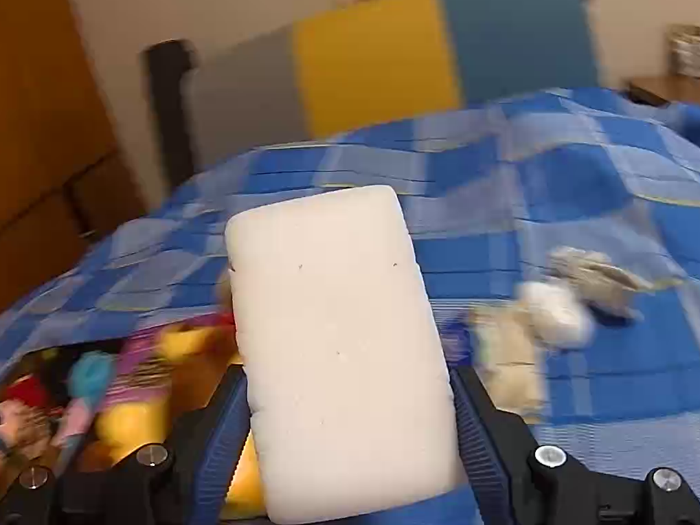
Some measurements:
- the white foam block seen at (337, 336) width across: 2 inches
